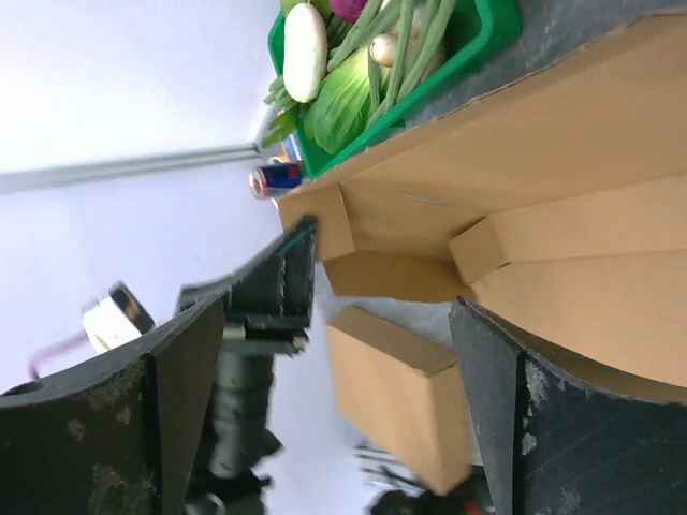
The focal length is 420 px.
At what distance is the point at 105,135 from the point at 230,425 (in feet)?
2.208

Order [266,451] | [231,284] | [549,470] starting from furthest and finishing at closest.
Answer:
[266,451], [231,284], [549,470]

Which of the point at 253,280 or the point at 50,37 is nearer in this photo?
the point at 253,280

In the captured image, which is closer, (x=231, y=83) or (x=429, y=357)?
(x=429, y=357)

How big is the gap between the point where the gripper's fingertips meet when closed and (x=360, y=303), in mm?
585

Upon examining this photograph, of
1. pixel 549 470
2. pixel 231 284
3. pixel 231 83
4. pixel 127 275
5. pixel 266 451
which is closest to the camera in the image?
pixel 549 470

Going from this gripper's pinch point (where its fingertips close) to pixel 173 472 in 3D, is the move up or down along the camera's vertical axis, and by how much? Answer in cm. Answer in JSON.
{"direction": "down", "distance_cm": 3.7}

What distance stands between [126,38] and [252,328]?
1.705ft

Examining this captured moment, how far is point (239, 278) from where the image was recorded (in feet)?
1.038

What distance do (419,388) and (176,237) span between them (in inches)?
23.89

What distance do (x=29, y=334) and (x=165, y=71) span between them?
1.673 ft

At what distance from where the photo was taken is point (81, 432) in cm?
6.9

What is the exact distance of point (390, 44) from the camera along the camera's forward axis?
41.3 centimetres

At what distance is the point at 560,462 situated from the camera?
78 millimetres

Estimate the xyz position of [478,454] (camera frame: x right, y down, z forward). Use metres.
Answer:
(0.188, 0.271, 0.574)

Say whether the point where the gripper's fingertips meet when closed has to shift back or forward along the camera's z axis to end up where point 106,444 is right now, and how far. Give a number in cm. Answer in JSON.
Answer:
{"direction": "back", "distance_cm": 7.3}

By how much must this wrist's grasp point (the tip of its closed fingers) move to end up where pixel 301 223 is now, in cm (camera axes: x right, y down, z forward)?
(-2.9, -4.5, 17.6)

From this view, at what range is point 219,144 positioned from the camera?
933 mm

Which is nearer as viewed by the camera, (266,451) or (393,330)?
(266,451)

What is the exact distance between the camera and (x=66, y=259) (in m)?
0.785

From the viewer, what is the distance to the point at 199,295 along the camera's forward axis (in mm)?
319

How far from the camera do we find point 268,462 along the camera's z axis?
82.2cm

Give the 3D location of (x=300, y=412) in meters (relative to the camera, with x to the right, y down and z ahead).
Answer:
(-0.087, 0.324, 0.879)

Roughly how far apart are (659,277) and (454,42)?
29.2 cm

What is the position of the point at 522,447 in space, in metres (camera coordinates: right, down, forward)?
(0.041, 0.043, 0.094)

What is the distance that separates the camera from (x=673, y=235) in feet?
1.038

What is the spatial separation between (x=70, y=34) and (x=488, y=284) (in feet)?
2.058
